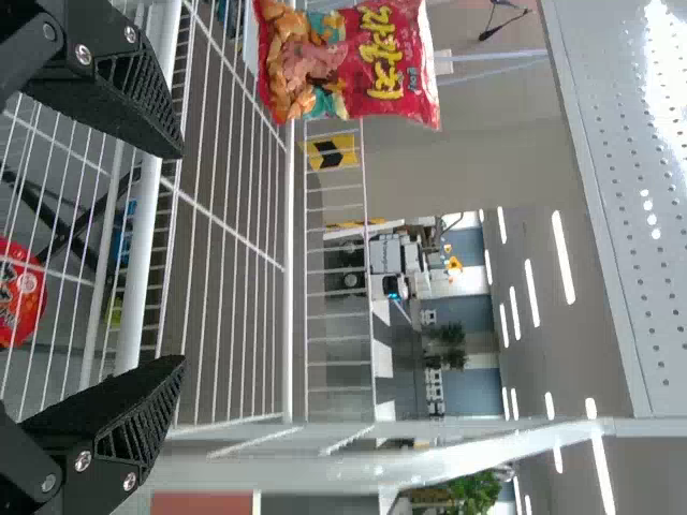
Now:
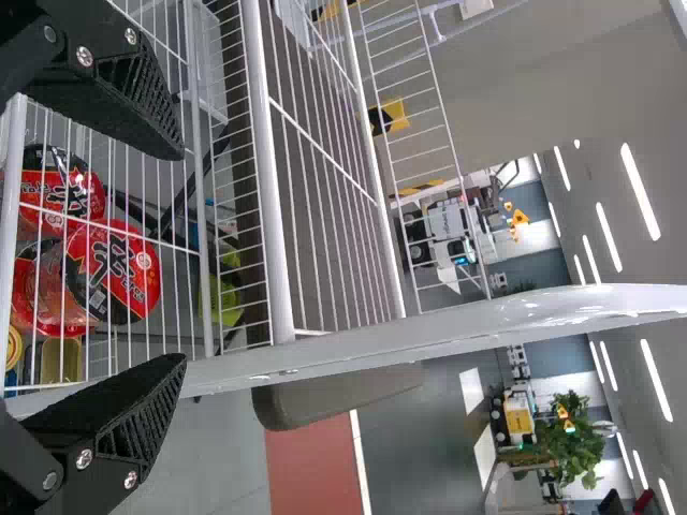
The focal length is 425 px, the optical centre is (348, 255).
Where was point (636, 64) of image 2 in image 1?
[568, 151]
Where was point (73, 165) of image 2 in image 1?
out of view
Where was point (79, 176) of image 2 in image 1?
out of view
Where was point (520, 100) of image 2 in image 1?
[464, 161]
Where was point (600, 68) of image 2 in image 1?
[538, 147]
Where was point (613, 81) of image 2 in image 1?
[548, 161]
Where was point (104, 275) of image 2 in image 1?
out of view
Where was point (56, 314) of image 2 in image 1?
out of view
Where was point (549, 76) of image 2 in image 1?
[493, 146]
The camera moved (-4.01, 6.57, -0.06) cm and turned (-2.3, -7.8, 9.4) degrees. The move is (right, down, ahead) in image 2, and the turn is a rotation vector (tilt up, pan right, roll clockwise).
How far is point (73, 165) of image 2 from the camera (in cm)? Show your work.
Same point in image 1: out of view, so can't triangulate
Estimated depth ≈ 64.0 cm
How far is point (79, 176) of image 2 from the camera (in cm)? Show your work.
Same point in image 1: out of view, so can't triangulate
Estimated depth ≈ 64.1 cm
